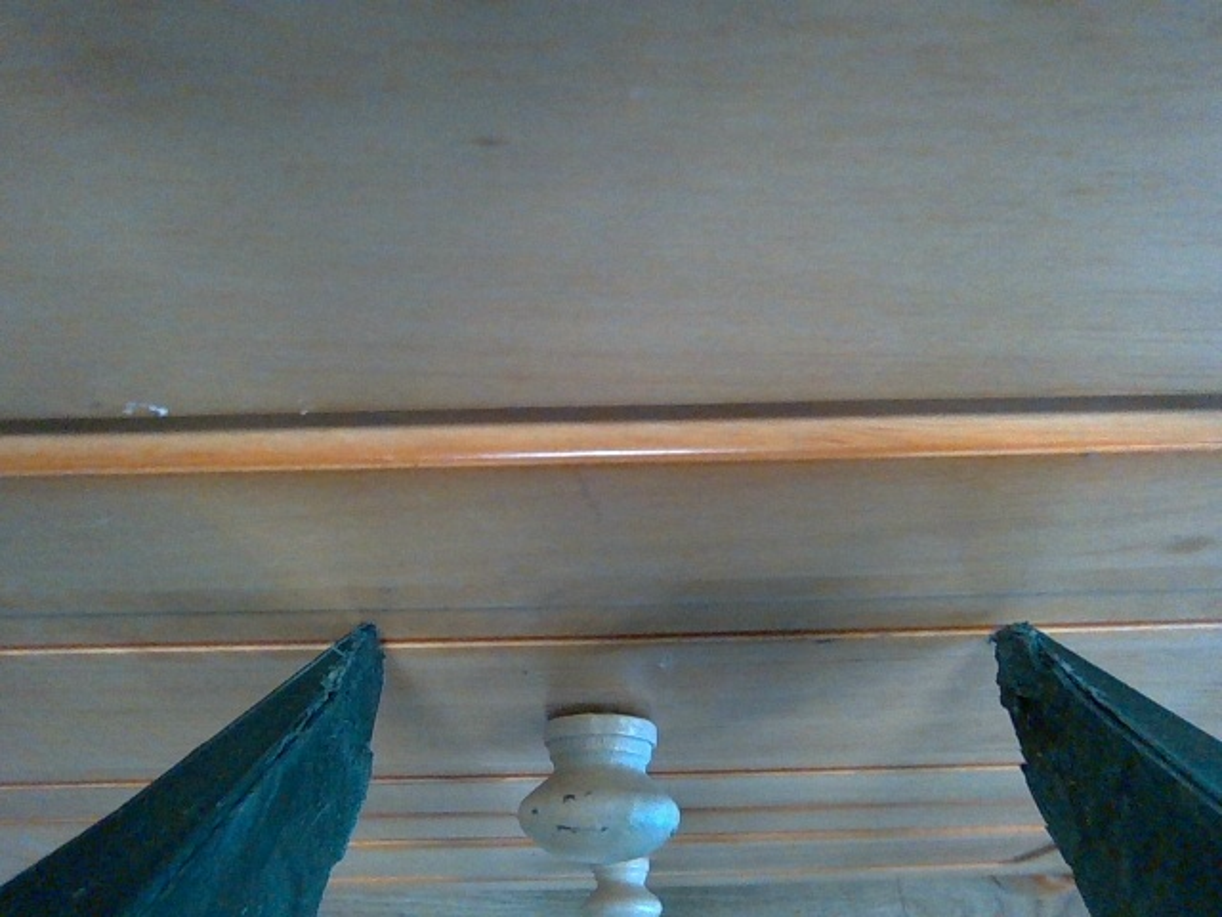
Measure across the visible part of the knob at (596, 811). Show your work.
Actual span: about 2.4 cm
Edge pixels: (524, 796), (678, 828)
Span in pixels = sqrt((678 - 524)^2 + (828 - 796)^2) = 157 px
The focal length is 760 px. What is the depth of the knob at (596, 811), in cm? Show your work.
Depth = focal length * actual span / span in pixels = 760 * 2.4 / 157 = 11.6 cm
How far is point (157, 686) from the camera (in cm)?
10.9
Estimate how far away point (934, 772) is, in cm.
14.6
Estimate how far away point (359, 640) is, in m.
0.083
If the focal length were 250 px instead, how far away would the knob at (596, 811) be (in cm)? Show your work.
Depth = focal length * actual span / span in pixels = 250 * 2.4 / 157 = 3.8 cm
